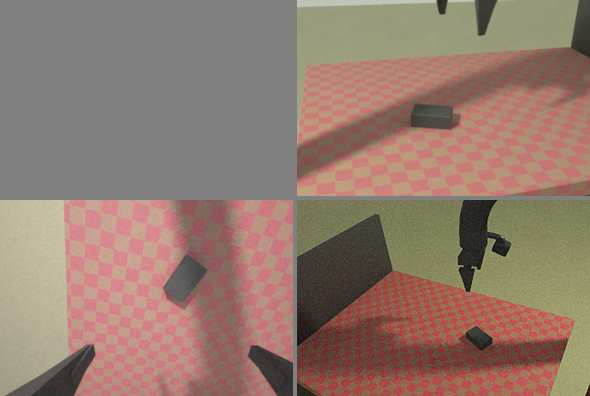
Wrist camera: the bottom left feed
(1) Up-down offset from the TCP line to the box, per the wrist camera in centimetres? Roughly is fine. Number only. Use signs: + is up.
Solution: 3
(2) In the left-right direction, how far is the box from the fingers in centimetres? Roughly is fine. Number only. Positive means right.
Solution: 4
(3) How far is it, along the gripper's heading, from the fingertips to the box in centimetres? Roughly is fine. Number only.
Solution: 16
